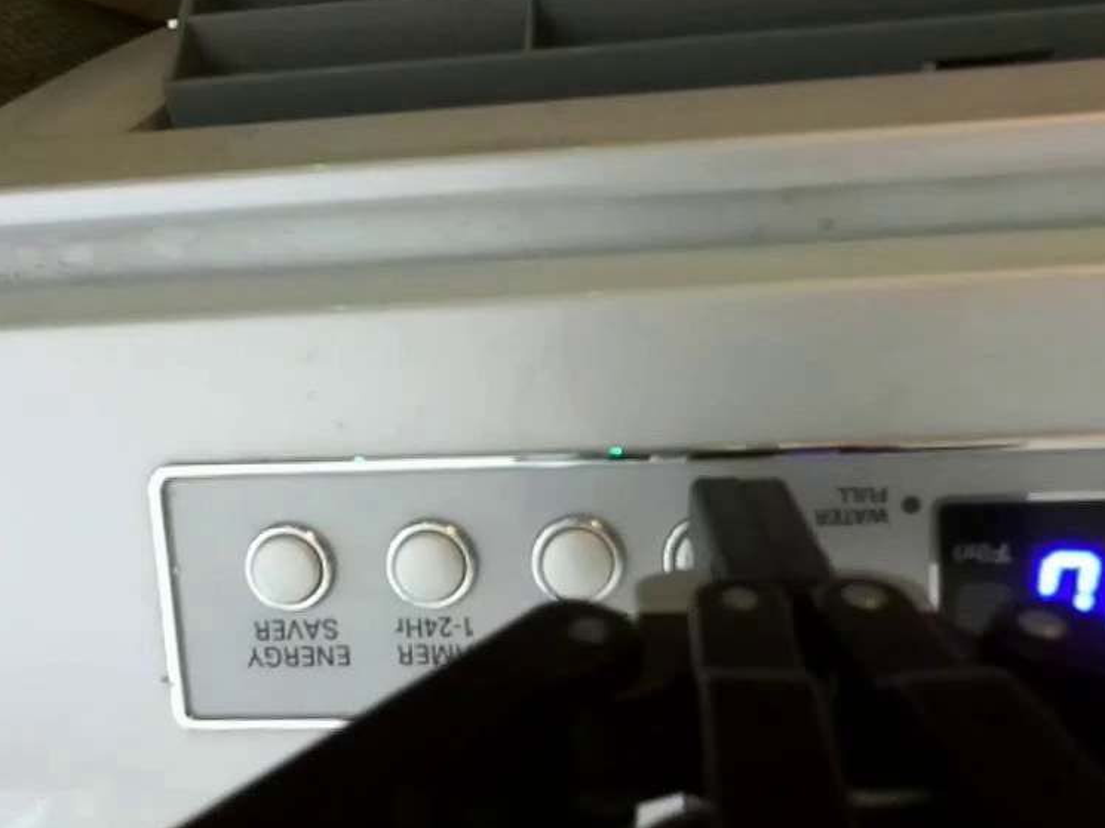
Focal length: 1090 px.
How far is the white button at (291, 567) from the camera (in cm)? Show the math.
True size ≈ 1.6 cm
Edge pixels: (245, 567), (331, 567)
Size in the image = 331 - 245 = 86 px
Distance from the camera = focal length · true size / size in the image = 1090 · 1.6 / 86 = 20.3 cm
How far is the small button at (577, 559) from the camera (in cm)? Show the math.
True size ≈ 1.5 cm
Edge pixels: (533, 559), (622, 559)
Size in the image = 622 - 533 = 89 px
Distance from the camera = focal length · true size / size in the image = 1090 · 1.5 / 89 = 18.4 cm
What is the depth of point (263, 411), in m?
0.190
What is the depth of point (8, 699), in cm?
20.4
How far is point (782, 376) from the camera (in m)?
0.178
